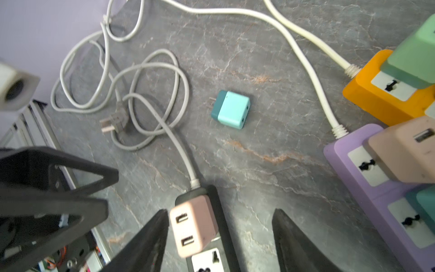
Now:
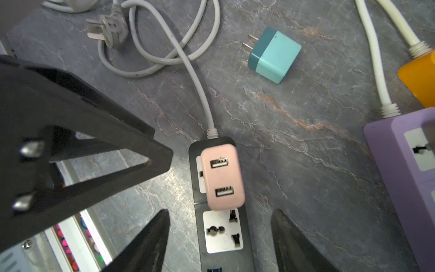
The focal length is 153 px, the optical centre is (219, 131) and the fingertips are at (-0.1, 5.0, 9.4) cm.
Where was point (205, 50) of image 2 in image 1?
[181, 117]
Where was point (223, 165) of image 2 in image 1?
[185, 218]
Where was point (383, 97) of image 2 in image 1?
[330, 120]
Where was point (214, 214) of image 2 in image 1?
[200, 257]
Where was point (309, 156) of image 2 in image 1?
[280, 187]
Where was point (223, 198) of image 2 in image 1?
[187, 247]
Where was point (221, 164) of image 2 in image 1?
[184, 218]
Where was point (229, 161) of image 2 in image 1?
[188, 215]
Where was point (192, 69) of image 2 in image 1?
[172, 135]
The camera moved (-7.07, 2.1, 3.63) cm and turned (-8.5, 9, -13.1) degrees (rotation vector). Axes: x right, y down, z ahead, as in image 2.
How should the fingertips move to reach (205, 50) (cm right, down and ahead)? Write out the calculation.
Match in image 1: (181, 117)
Lens distortion: small
With the camera's turn undone = (181, 117) rotated by (8.5, -9, 13.1) degrees = (160, 80)
Disparity in x = 160 - 205 = -45 px
Pixels from centre = 160 - 219 = -59 px
Depth = (focal length * move right - pixels from centre * move ahead) / disparity = (153 * (-7.07) - (-59) * 3.63) / (-45) = (-1081.71 - (-214.17)) / (-45) = -867.54 / (-45) = 19.3 cm
Right of the camera ~ -1.8 cm
Down from the camera ~ -9.4 cm
Offset = (right, down, depth) - fingertips = (-1.8, -9.4, 19.3) - (-0.1, 5.0, 9.4) = (-1.7, -14.4, 9.9) cm
Between the fingers? no
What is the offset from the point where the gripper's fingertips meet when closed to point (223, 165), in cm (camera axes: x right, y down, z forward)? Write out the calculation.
Match in image 1: (185, 218)
Lens distortion: small
With the camera's turn undone = (185, 218) rotated by (8.5, -9, 13.1) degrees = (146, 182)
Disparity in x = 146 - 223 = -77 px
Pixels from centre = 146 - 219 = -73 px
Depth = (focal length * move right - pixels from centre * move ahead) / disparity = (153 * (-7.07) - (-73) * 3.63) / (-77) = (-1081.71 - (-264.99)) / (-77) = -816.72 / (-77) = 10.6 cm
Right of the camera ~ 0.3 cm
Down from the camera ~ 2.2 cm
Offset = (right, down, depth) - fingertips = (0.3, 2.2, 10.6) - (-0.1, 5.0, 9.4) = (0.4, -2.8, 1.2) cm
Between the fingers? no
